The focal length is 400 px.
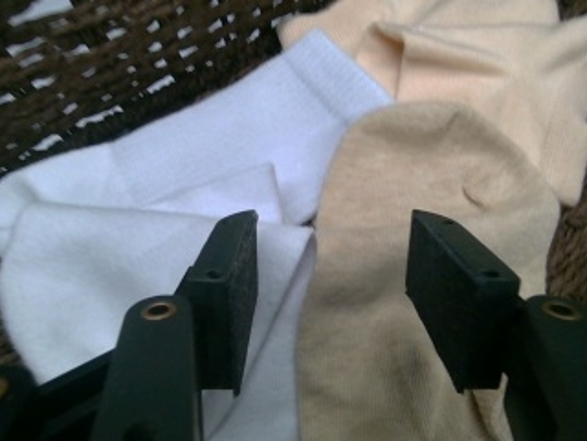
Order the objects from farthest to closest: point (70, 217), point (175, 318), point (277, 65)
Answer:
point (277, 65) > point (70, 217) > point (175, 318)

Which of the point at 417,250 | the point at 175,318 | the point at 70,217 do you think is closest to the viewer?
the point at 175,318

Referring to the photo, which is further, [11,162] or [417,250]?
[11,162]

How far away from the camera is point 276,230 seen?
10.7 centimetres

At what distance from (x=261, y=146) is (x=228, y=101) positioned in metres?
0.026

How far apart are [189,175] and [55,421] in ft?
0.333

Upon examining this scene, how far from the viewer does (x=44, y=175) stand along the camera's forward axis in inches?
5.72

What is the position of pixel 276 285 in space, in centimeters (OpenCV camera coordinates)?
(-0.5, 1.7, 10.5)

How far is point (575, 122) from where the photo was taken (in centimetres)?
15.2

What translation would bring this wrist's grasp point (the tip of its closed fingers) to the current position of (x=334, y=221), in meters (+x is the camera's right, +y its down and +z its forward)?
(0.004, -0.002, 0.016)

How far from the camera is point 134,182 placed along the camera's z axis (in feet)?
0.486

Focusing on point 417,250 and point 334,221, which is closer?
point 417,250

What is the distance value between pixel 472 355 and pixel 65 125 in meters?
0.159

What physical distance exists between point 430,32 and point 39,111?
0.489 ft

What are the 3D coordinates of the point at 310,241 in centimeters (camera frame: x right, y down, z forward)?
(0.5, 0.6, 11.7)

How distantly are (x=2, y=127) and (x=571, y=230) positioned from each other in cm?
21.0

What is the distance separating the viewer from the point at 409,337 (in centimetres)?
10.0

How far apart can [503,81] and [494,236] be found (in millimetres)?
68

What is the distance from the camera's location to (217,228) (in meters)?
0.090

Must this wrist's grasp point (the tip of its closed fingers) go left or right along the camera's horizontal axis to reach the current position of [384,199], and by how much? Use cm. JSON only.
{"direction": "right", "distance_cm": 2.1}

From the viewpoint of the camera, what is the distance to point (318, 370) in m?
0.111

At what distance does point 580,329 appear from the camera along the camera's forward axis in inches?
2.44

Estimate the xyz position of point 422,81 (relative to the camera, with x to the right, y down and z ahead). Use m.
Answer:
(0.050, -0.053, 0.153)

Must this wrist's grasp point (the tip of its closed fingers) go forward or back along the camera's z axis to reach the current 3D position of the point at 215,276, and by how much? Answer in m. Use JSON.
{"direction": "back", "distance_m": 0.039}

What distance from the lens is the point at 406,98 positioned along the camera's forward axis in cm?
15.2

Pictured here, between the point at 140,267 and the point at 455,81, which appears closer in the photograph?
the point at 140,267

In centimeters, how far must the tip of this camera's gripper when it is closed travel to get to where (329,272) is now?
1.3
